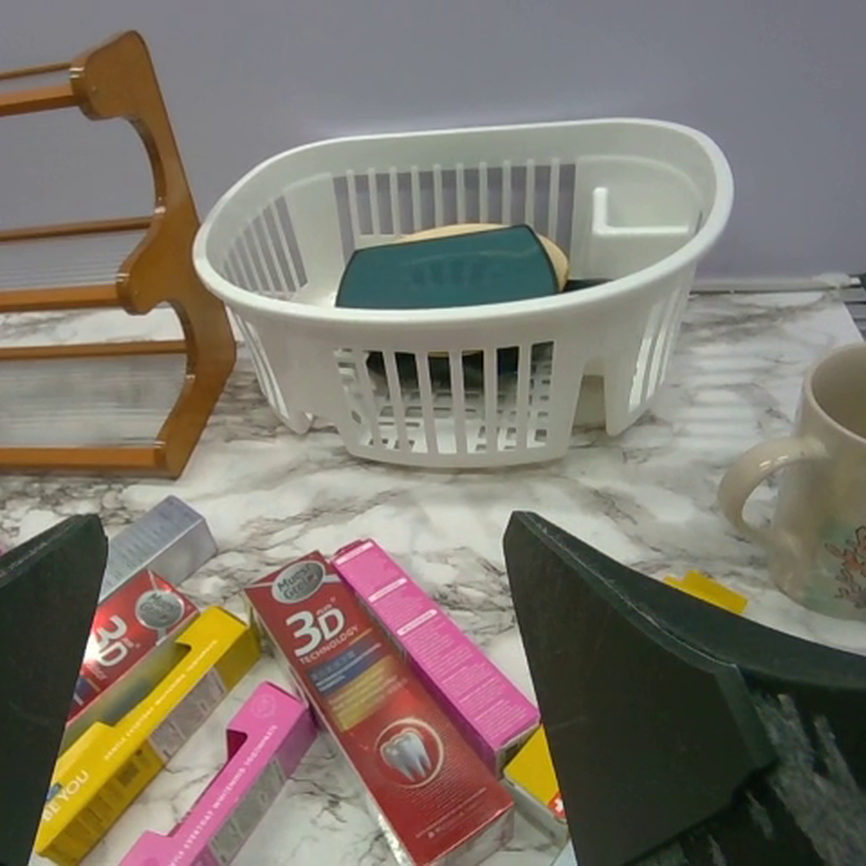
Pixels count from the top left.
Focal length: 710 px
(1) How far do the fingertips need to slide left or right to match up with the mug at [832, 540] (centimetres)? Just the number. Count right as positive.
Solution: 27.3
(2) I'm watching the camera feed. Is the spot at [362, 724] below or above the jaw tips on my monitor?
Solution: below
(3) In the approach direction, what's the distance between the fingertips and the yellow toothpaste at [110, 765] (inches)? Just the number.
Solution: 1.1
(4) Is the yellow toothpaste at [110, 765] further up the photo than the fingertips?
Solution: no
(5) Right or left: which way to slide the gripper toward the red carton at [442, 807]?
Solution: right
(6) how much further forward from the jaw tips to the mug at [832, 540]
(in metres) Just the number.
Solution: 0.114
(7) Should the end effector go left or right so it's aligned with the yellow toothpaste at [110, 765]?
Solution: left
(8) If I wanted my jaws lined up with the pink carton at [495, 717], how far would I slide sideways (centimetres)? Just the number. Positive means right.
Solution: 9.2
